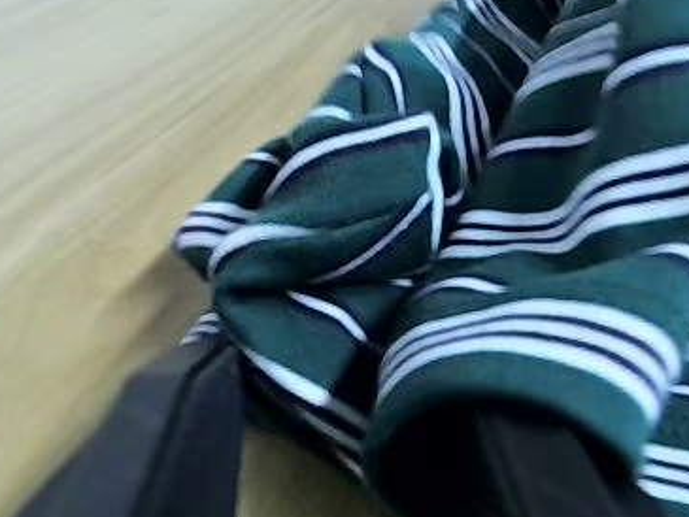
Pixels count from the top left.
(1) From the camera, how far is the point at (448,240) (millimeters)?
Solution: It's 119 mm away.
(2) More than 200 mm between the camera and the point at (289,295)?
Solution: No
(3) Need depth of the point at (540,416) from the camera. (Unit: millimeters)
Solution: 67 mm, roughly.
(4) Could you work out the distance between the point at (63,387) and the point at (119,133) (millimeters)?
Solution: The distance is about 84 mm.
